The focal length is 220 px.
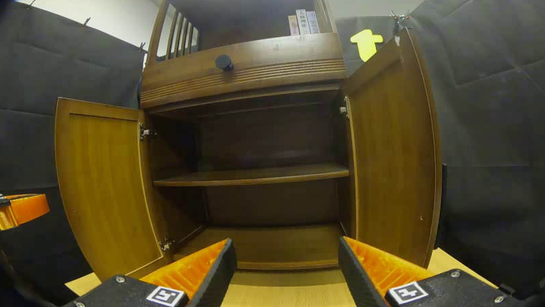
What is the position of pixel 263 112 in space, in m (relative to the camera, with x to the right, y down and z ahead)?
(-0.034, -0.173, 0.795)

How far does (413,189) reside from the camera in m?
0.23

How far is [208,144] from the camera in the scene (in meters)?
0.83

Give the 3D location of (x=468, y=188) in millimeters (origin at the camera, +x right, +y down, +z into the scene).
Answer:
(725, 159, 558)

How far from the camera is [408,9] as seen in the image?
953 mm

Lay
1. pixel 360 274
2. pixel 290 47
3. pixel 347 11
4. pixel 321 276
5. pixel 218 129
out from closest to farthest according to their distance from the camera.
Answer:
1. pixel 360 274
2. pixel 290 47
3. pixel 321 276
4. pixel 218 129
5. pixel 347 11

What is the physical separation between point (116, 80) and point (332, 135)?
1188 millimetres

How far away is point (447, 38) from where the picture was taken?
59.2 centimetres

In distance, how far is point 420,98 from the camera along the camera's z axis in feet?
0.63

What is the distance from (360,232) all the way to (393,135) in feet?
0.97

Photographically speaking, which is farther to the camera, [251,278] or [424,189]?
[251,278]

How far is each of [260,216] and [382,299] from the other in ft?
2.68

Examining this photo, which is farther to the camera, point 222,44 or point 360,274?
point 222,44

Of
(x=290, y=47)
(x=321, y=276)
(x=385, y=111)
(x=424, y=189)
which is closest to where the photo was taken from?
(x=424, y=189)

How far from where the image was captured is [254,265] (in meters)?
0.53

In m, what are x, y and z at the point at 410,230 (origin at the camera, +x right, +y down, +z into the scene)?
(0.181, 0.120, 0.232)

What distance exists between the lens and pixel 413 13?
30.85 inches

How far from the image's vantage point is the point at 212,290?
9.2cm

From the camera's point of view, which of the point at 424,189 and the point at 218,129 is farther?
the point at 218,129

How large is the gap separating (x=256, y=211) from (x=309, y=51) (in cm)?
67.8

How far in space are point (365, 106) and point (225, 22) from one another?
0.81 metres

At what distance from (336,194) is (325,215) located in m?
0.10

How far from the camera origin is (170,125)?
0.64 metres
